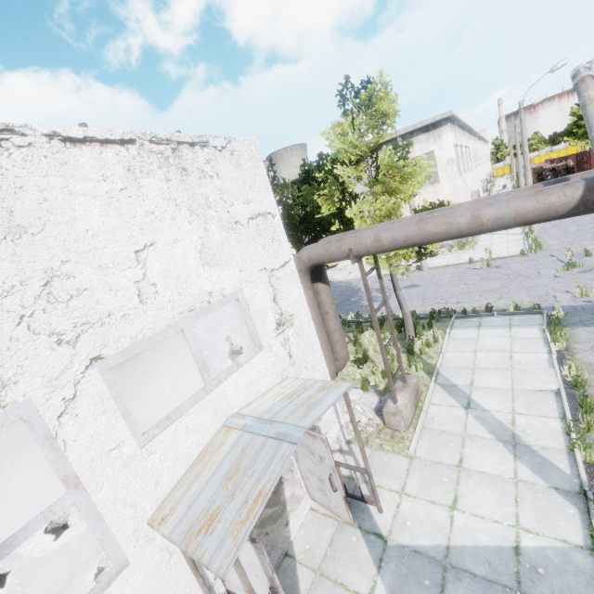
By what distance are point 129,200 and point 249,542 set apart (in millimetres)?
5001

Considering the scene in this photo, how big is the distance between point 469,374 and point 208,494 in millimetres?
8540

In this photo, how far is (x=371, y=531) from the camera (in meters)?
5.85

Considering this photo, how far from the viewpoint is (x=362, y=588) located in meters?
5.03

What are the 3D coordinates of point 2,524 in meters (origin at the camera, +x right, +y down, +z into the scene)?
(-7.37, 5.70, 7.43)

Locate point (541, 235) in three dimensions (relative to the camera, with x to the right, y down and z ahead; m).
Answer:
(17.24, -4.35, 20.94)

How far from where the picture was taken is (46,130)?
350cm

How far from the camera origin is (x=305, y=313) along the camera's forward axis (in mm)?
7301

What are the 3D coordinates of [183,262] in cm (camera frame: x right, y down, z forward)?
(-182, -56, 476)

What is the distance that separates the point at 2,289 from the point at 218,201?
3.32 meters

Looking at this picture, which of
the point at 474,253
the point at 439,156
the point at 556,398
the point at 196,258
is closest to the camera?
the point at 196,258

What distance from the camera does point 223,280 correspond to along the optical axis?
17.6 ft

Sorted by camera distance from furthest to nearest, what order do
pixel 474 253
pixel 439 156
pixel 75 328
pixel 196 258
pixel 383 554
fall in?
pixel 439 156 > pixel 474 253 > pixel 383 554 > pixel 196 258 > pixel 75 328

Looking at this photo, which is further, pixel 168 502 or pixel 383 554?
pixel 383 554

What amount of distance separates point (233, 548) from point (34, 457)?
47.5ft

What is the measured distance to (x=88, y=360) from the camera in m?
3.61

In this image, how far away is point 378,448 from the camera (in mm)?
7695

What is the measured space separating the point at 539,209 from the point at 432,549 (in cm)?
614

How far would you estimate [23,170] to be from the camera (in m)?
3.29

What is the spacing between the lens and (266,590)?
432cm

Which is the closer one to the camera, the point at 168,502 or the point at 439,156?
the point at 168,502

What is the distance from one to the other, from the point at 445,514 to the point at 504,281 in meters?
13.3

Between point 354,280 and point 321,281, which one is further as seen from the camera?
point 354,280
